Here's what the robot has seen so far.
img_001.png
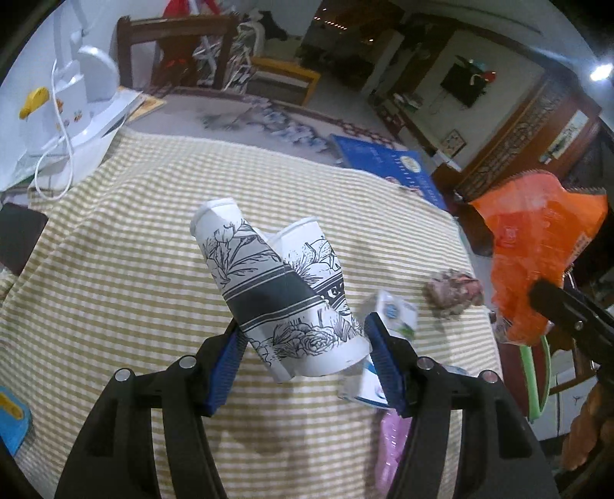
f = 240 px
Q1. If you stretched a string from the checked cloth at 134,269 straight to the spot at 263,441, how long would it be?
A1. 7.6 inches

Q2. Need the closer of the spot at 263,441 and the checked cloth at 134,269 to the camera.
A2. The spot at 263,441

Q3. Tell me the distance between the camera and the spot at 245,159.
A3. 12.3 inches

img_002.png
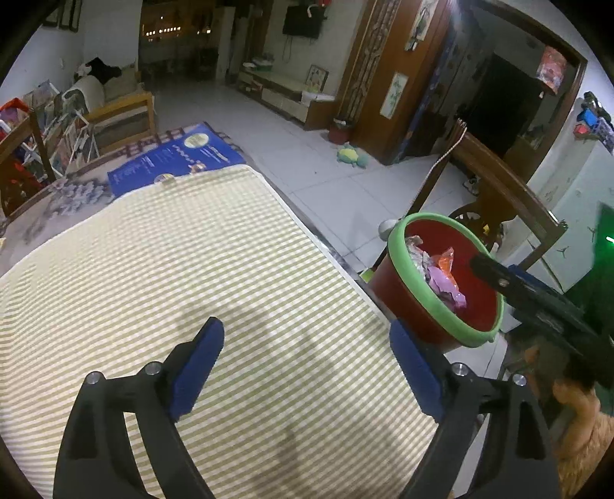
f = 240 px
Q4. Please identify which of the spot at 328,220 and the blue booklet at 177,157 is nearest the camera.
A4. The blue booklet at 177,157

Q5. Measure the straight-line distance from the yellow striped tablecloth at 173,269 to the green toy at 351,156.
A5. 79.7 inches

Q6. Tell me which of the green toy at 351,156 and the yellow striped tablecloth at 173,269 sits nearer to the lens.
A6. The yellow striped tablecloth

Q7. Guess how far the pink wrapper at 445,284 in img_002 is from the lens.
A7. 13.0 inches

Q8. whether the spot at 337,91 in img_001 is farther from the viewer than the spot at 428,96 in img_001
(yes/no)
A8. Yes

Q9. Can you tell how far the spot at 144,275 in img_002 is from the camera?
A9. 9.9 inches

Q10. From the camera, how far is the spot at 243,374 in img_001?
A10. 6.9 inches

